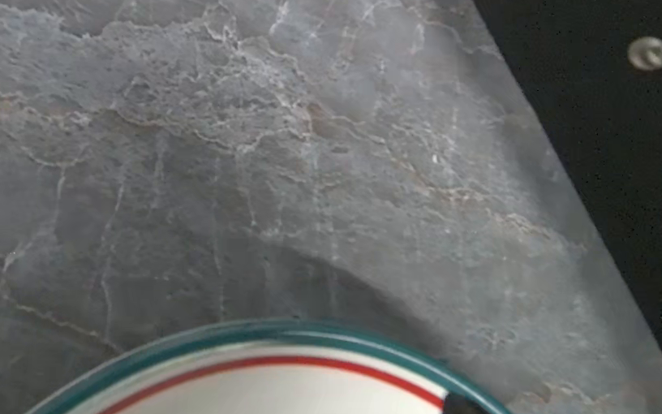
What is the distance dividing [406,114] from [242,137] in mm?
61

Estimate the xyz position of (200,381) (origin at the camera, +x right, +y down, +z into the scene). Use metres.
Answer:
(-0.028, 0.033, 0.116)

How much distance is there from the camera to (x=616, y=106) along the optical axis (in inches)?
6.68

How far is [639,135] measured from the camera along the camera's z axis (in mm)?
171

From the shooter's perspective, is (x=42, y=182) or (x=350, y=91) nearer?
(x=42, y=182)

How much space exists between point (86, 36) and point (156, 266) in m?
0.058

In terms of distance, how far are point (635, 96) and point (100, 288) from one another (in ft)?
0.476

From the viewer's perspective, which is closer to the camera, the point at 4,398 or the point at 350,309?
the point at 4,398

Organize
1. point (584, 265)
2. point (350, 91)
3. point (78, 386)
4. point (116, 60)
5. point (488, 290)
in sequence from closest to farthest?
1. point (78, 386)
2. point (116, 60)
3. point (350, 91)
4. point (488, 290)
5. point (584, 265)

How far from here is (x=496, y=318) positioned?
0.201 meters

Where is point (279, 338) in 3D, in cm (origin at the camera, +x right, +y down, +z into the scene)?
(-1.3, 2.6, 12.7)

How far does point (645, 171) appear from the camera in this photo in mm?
175

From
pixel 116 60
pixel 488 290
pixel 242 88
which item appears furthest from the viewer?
pixel 488 290

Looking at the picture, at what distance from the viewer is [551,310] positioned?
0.710ft

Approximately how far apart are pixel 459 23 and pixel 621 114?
0.060m

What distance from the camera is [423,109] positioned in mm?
192

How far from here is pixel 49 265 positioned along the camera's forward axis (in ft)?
0.386

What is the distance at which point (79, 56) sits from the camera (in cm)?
12.4

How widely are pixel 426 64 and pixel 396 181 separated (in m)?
0.042

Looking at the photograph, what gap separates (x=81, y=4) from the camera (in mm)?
125

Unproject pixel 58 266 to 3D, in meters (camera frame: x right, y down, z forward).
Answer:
(-0.063, 0.014, 0.119)

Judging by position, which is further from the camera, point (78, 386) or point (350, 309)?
point (350, 309)
